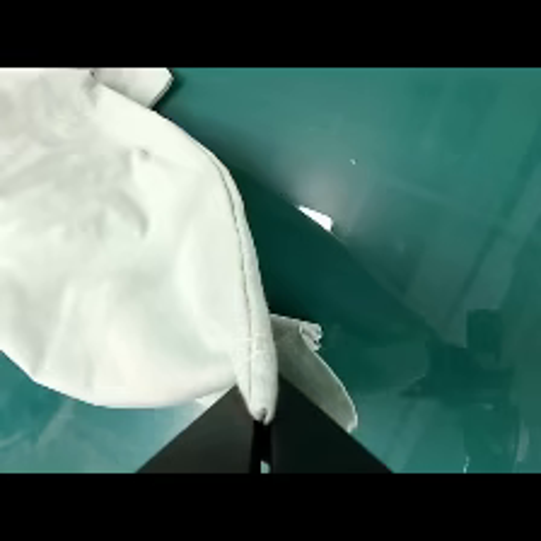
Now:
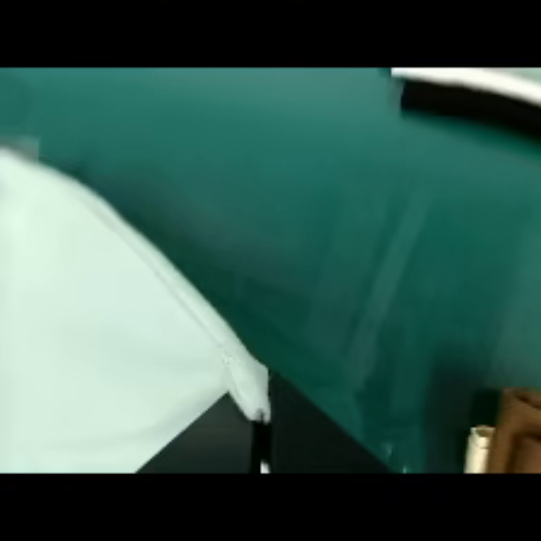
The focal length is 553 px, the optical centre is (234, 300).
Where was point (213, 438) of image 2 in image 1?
on the gripper
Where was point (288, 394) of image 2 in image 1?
on the gripper
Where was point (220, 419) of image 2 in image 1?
on the gripper
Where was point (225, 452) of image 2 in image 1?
on the gripper
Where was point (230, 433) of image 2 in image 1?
on the gripper
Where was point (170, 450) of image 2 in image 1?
on the gripper
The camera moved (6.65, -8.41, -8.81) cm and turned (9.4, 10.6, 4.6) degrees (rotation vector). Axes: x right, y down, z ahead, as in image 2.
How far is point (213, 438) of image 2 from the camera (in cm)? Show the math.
Match in image 1: it moves with the camera, so can't triangulate
Estimated depth ≈ 11.9 cm
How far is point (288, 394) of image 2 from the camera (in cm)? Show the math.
Match in image 1: it moves with the camera, so can't triangulate
Estimated depth ≈ 14.6 cm
